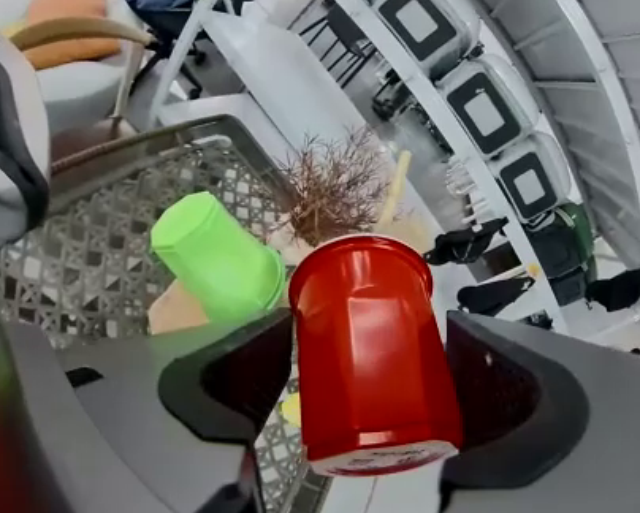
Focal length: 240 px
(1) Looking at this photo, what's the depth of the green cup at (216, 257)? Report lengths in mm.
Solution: About 144 millimetres.
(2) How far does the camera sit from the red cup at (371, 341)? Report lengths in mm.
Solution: About 79 millimetres.
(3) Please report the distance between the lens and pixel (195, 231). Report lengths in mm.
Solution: About 131 millimetres.
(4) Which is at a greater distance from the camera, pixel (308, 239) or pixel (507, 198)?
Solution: Pixel (507, 198).
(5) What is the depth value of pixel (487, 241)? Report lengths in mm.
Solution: About 558 millimetres.
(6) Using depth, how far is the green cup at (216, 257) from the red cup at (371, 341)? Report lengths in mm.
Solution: About 105 millimetres.
